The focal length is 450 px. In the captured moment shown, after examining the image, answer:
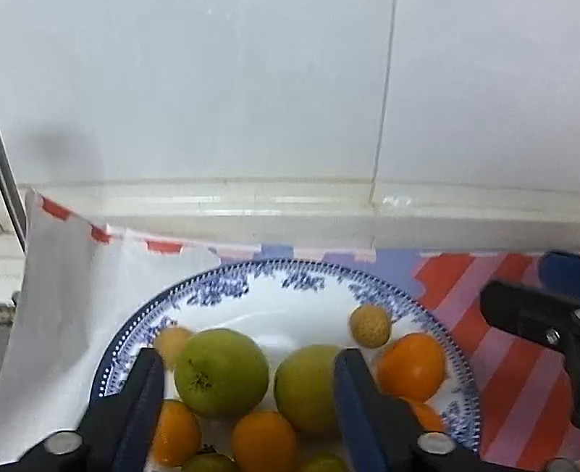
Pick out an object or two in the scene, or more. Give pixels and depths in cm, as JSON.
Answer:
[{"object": "small yellowish fruit", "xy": [370, 325], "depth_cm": 26.8}]

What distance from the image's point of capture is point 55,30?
9.60 inches

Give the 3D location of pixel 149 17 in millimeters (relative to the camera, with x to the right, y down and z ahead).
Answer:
(-86, -139, 246)

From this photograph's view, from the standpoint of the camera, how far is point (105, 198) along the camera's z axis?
0.32 metres

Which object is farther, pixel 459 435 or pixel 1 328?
pixel 1 328

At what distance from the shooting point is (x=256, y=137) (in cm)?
30.4

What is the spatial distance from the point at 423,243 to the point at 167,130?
0.700ft

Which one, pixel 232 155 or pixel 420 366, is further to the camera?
pixel 232 155

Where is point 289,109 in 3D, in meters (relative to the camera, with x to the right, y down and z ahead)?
(0.000, -0.085, 0.293)

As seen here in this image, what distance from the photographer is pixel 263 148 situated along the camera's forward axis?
0.31 meters

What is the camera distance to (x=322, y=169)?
322 mm

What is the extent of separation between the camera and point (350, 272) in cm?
31.9

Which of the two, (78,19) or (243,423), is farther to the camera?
(78,19)

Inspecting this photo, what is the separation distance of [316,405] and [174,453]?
0.07 metres

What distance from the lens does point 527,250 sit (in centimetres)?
35.2

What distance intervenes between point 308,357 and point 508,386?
14.6 centimetres

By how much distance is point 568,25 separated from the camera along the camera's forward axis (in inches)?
9.93

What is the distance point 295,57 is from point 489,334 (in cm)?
23.1
